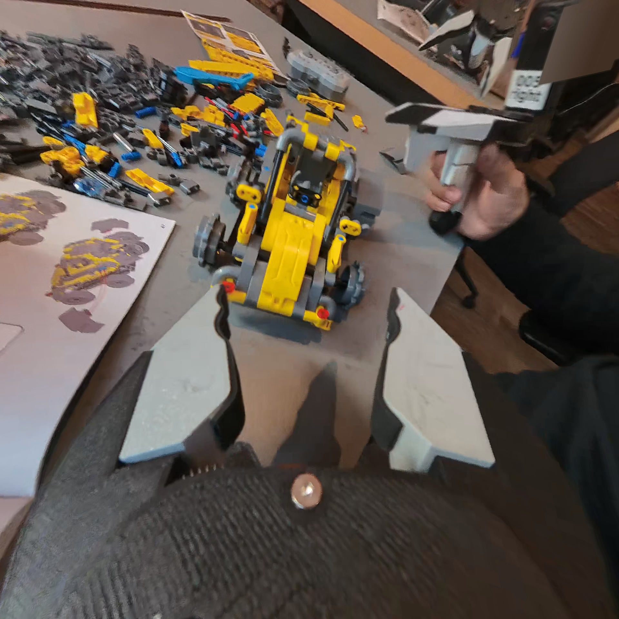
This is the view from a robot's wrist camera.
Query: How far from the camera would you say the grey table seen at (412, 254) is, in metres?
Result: Approx. 0.300 m.
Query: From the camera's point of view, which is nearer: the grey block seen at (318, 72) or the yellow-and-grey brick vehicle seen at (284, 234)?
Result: The yellow-and-grey brick vehicle.
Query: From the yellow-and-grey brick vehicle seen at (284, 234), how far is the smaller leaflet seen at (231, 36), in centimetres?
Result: Approx. 52.8 cm.
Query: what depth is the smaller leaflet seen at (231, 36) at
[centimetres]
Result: Approx. 45.6 cm.
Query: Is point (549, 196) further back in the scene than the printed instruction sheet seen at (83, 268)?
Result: Yes.
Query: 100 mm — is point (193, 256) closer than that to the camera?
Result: No.
